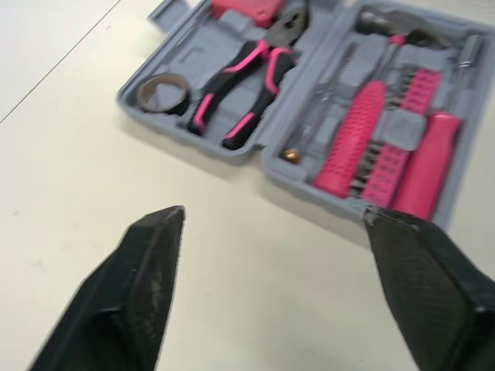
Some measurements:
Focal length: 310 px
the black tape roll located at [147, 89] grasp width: 4 cm
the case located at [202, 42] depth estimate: 26 cm
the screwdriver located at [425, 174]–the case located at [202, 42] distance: 21 cm
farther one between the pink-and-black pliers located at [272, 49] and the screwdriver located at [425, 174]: the pink-and-black pliers
